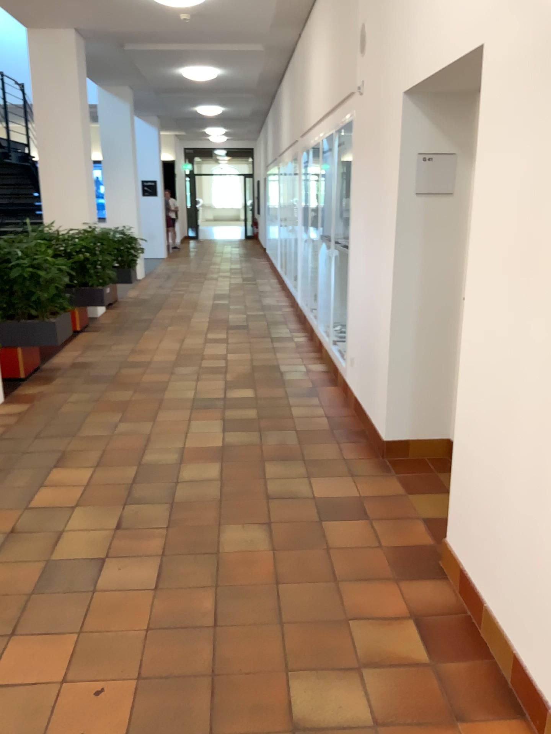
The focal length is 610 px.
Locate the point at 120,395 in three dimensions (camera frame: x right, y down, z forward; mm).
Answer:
(-1251, 299, 4984)

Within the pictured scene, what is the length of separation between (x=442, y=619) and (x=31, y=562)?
176cm

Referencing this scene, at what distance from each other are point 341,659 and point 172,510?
132 cm

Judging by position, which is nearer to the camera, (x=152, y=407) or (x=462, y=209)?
(x=462, y=209)

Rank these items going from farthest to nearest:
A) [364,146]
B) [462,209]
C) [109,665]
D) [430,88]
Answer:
[364,146] > [462,209] > [430,88] > [109,665]

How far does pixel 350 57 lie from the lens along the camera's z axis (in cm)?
482

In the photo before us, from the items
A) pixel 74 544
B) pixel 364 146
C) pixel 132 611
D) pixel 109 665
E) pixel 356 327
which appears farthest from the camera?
pixel 356 327

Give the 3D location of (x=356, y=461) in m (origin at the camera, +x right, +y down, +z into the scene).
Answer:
(0.50, 0.63, 3.77)

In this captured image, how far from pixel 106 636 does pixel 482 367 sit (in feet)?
5.56

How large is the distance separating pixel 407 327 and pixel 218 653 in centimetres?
213

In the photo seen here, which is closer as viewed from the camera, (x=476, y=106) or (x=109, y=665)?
(x=109, y=665)

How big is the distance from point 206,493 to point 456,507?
141 centimetres

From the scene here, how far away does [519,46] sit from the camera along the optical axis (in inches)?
75.2

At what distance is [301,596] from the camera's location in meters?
2.49

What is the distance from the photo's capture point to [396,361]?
366 centimetres

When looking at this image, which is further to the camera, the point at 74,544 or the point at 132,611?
the point at 74,544

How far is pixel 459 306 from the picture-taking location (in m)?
3.65

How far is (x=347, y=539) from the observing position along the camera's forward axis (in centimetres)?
291

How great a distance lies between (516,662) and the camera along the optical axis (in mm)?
1991

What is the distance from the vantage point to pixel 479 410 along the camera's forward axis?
2.24 m

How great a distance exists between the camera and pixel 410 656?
7.09 ft

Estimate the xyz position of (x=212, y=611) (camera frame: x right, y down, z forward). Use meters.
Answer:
(-0.24, 0.99, 2.41)

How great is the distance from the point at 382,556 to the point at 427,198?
6.40 feet
